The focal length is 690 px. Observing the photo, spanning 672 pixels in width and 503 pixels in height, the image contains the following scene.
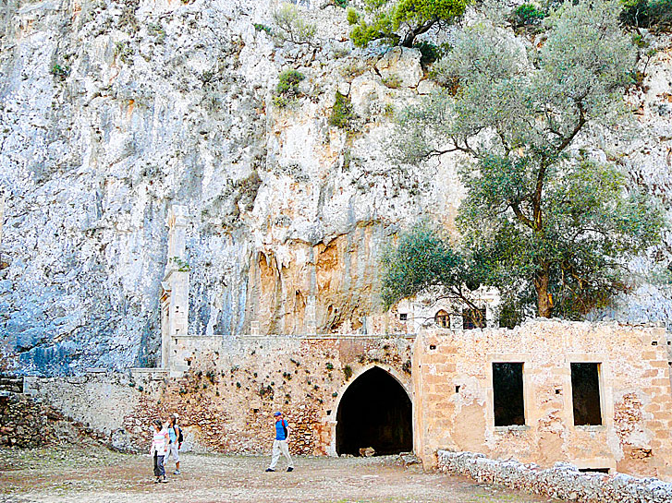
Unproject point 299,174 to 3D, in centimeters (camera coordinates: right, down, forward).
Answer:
(-170, -362, 3238)

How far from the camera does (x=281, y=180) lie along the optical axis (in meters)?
32.4

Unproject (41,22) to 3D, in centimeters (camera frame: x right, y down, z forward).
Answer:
(-1675, -1302, 3891)

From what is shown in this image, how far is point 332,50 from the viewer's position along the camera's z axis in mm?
36036

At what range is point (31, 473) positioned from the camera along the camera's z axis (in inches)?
605

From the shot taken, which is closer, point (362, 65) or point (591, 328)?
point (591, 328)

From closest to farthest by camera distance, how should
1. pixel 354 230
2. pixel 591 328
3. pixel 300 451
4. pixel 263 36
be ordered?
pixel 591 328, pixel 300 451, pixel 354 230, pixel 263 36

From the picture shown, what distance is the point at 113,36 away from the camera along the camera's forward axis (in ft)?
121

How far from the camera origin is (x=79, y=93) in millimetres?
36228

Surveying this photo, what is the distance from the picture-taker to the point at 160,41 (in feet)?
122

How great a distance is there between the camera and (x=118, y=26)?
1472 inches

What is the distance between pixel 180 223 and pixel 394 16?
16281mm

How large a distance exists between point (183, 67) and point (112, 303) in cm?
1340

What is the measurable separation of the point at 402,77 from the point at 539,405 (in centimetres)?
2249

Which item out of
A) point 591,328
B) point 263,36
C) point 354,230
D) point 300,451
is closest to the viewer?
point 591,328

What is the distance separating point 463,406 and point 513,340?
1.93 meters

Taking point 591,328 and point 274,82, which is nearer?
point 591,328

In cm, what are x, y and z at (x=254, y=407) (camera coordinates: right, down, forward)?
(-258, 495, 2169)

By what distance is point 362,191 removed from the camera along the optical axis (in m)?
31.9

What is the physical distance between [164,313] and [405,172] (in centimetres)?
1236

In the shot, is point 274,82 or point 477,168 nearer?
point 477,168

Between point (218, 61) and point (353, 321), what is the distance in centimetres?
1649

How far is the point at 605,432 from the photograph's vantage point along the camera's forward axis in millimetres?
15813
